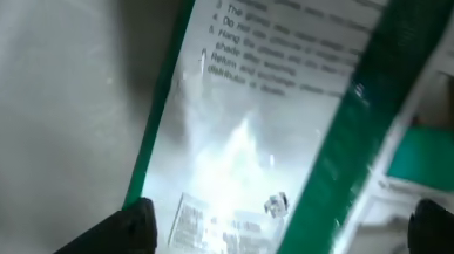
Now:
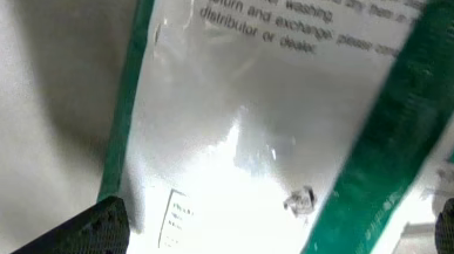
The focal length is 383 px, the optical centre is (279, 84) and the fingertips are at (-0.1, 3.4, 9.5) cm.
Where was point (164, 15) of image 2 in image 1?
[183, 70]
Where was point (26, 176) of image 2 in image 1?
[66, 198]
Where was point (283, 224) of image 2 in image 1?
[265, 225]
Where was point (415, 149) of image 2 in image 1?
[362, 164]
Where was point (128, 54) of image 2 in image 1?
[154, 98]
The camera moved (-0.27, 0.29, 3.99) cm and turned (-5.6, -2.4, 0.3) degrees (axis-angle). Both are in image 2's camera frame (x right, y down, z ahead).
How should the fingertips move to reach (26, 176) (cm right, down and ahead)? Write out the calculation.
In image 1: (66, 198)
Lens distortion: small
Corrected for the turn = (66, 198) rotated by (5.6, 2.4, -0.3) degrees = (92, 157)
Shift in x = 92 − 26 = 66 px
Pixels from centre = 92 − 279 = -187 px
Depth = (focal length × move right − pixels from centre × move ahead) ÷ shift = (383 × (-0.27) − (-187) × 3.99) ÷ 66 = (-103.41 − (-746.13)) ÷ 66 = 642.72 ÷ 66 = 9.7 cm
Right of the camera = (x − centre x) × depth ÷ focal length = (26 − 279) × 9.7 ÷ 383 = -6.4 cm
Down from the camera = (y − centre y) × depth ÷ focal length = (176 − 84) × 9.7 ÷ 383 = 2.3 cm
Offset = (right, down, depth) − fingertips = (-6.4, 2.3, 9.7) − (-0.1, 3.4, 9.5) = (-6.3, -1.1, 0.2) cm
Would closing now pinch that exact spot? no
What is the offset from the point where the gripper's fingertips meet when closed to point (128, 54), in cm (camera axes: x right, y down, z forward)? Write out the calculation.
In image 1: (154, 98)
Lens distortion: small
Corrected for the turn = (154, 98) rotated by (5.6, 2.4, -0.3) degrees = (171, 61)
Shift in x = 171 − 128 = 43 px
Pixels from centre = 171 − 279 = -108 px
Depth = (focal length × move right − pixels from centre × move ahead) ÷ shift = (383 × (-0.27) − (-108) × 3.99) ÷ 43 = (-103.41 − (-430.92)) ÷ 43 = 327.51 ÷ 43 = 7.6 cm
Right of the camera = (x − centre x) × depth ÷ focal length = (128 − 279) × 7.6 ÷ 383 = -3.0 cm
Down from the camera = (y − centre y) × depth ÷ focal length = (54 − 84) × 7.6 ÷ 383 = -0.6 cm
Offset = (right, down, depth) − fingertips = (-3.0, -0.6, 7.6) − (-0.1, 3.4, 9.5) = (-2.9, -4.0, -1.9) cm
Would closing now pinch that exact spot? no
